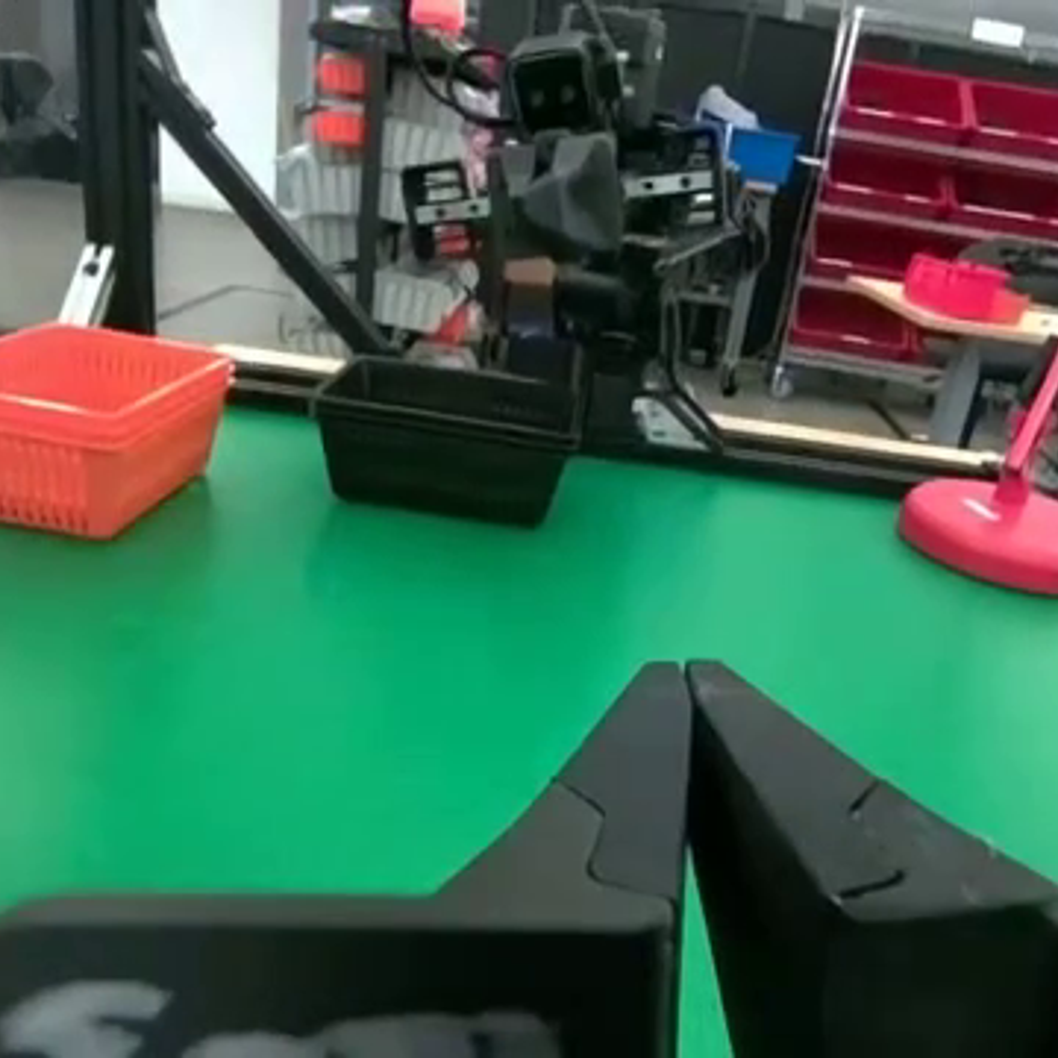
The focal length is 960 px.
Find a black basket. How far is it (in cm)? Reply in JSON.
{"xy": [448, 442], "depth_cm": 53.0}
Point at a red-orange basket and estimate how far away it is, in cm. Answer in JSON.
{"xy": [57, 415], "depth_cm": 42.5}
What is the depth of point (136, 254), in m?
0.653
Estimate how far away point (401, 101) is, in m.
2.320
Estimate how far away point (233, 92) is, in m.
3.833
